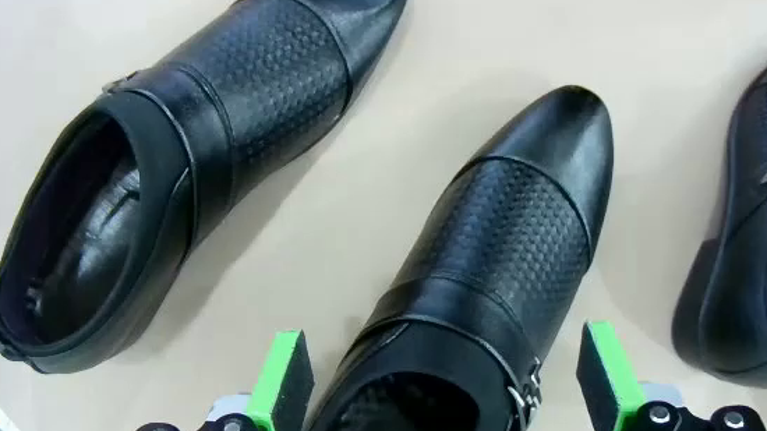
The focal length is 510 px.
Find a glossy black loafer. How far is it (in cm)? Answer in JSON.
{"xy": [431, 398], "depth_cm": 17.8}
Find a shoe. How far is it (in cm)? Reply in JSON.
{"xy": [180, 137], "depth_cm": 16.6}
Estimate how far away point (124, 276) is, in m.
0.16
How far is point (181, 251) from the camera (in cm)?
18.8
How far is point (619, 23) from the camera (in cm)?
30.3
